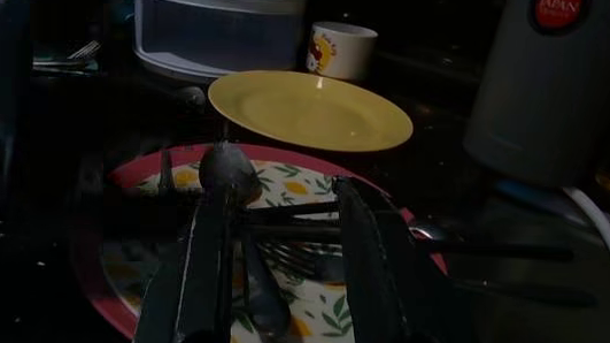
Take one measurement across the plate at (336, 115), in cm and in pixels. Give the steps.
Actual span ≈ 20.5 cm
Edge pixels: (209, 91), (412, 130)
Span in the image = √((412 − 209)² + (130 − 91)²) = 207 px
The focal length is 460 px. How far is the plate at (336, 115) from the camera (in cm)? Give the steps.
Distance from the camera = focal length × actual span / span in the image = 460 × 20.5 / 207 = 45.6 cm
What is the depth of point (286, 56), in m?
0.589
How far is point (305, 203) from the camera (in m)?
0.320
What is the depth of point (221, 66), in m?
0.555
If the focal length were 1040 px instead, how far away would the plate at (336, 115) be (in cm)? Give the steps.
Distance from the camera = focal length × actual span / span in the image = 1040 × 20.5 / 207 = 103.0 cm
